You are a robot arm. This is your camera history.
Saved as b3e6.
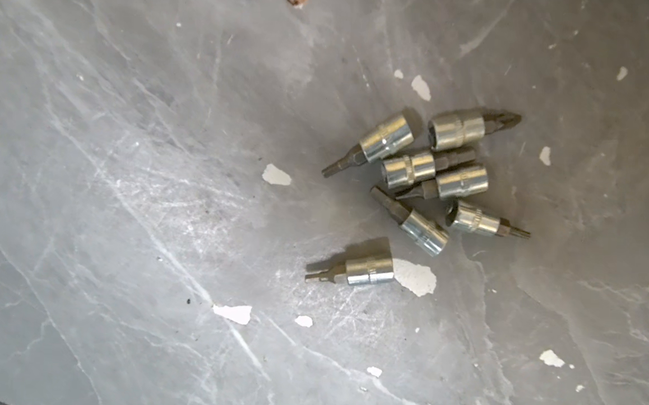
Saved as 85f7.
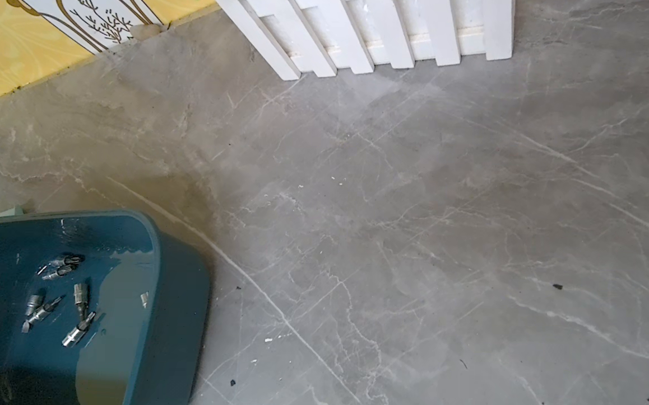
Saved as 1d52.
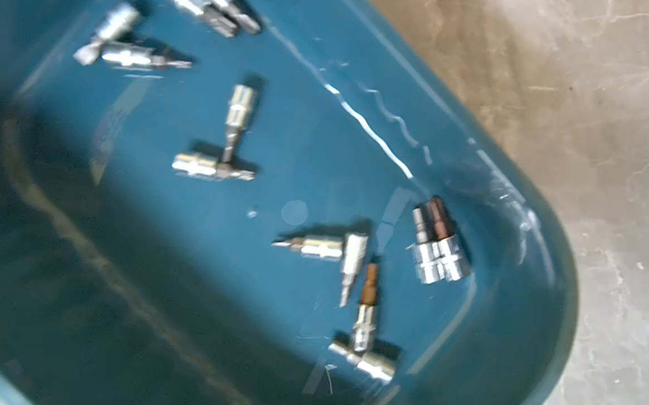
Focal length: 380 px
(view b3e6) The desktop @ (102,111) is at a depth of 138 mm.
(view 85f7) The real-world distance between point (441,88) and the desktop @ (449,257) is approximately 127 mm.
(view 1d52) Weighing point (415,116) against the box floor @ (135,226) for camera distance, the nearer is point (415,116).
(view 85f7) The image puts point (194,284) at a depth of 295 mm.
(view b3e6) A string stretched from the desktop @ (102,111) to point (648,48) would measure 197 mm.
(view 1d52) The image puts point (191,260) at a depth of 192 mm.
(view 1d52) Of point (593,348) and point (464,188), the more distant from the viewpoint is point (593,348).
